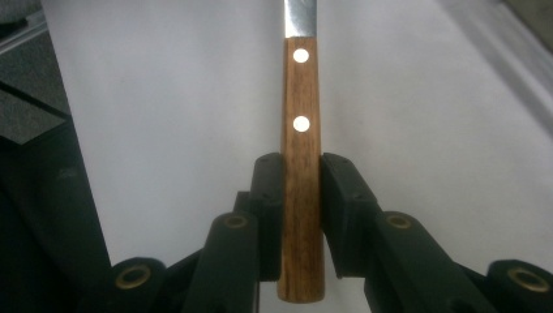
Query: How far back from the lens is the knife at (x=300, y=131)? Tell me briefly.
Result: The range from the camera to the knife at (x=300, y=131) is 9.0 cm.
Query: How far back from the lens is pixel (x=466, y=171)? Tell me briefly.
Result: The range from the camera to pixel (x=466, y=171) is 13.1 cm.
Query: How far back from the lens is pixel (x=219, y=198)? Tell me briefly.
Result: The range from the camera to pixel (x=219, y=198) is 14.2 cm.
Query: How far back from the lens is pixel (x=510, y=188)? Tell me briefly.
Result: The range from the camera to pixel (x=510, y=188) is 12.7 cm.
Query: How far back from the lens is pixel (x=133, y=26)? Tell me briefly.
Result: The range from the camera to pixel (x=133, y=26) is 17.4 cm.
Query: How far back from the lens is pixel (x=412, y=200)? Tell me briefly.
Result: The range from the camera to pixel (x=412, y=200) is 13.1 cm.
